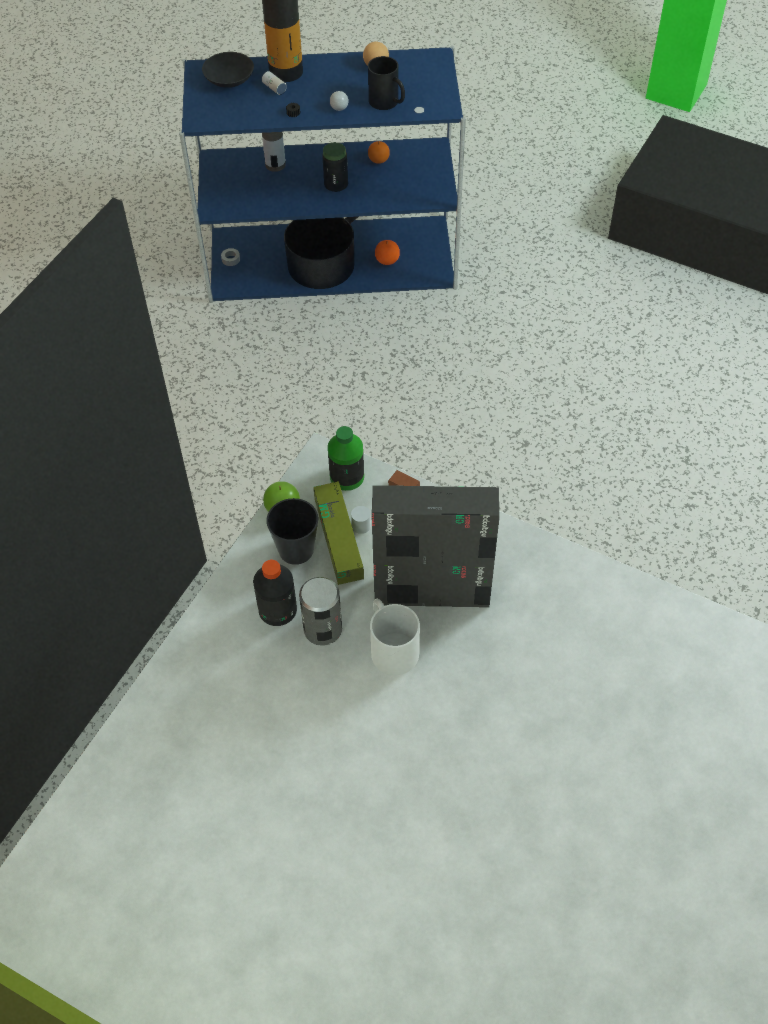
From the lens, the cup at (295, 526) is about 7.4 feet away.
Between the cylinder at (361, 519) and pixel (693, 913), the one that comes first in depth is pixel (693, 913).
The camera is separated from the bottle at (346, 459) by 7.4 feet.
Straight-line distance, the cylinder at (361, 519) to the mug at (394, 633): 0.7 feet.
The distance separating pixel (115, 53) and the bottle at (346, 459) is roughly 8.7 feet.
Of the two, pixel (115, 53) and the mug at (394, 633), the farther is pixel (115, 53).
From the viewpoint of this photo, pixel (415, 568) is 6.8 feet away.
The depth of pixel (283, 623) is 7.1 feet.
